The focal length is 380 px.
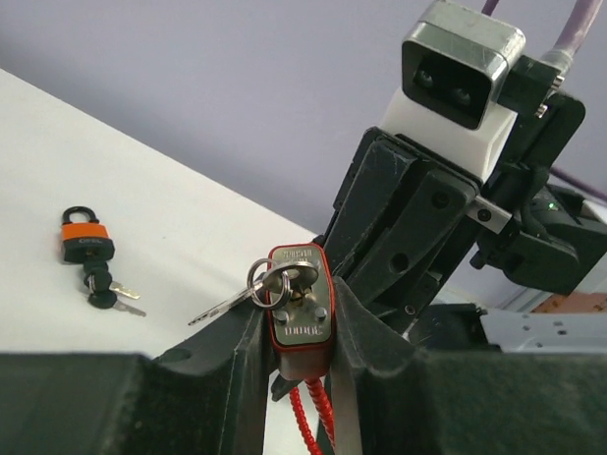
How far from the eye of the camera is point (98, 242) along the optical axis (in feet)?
1.27

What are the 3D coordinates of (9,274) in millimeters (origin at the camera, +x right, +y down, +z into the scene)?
(-268, 43, 348)

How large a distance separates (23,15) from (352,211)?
0.67 metres

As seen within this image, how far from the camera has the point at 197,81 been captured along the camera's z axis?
23.26 inches

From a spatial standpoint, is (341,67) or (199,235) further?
(341,67)

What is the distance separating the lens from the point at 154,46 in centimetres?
57.4

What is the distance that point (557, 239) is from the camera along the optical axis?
9.63 inches

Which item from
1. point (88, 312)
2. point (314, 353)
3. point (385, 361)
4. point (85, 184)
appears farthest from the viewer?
point (85, 184)

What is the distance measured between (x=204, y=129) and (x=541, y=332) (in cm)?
54.0

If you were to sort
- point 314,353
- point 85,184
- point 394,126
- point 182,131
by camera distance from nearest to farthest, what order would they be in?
point 314,353, point 394,126, point 85,184, point 182,131

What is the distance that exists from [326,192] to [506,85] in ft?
1.66

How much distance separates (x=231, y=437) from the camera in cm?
6.4

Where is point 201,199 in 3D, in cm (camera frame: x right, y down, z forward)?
(-14.7, -4.0, 55.7)

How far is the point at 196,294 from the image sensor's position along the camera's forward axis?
16.81 inches

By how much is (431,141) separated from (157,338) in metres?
0.31

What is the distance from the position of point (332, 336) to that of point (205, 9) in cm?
56.9

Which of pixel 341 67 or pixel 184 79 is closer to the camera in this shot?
pixel 341 67

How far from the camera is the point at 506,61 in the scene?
14.1 centimetres

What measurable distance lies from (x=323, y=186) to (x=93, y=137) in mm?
355

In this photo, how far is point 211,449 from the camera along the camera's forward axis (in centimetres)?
6.1

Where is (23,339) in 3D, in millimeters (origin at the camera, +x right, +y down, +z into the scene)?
(-231, 92, 312)

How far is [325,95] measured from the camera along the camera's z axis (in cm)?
57.4
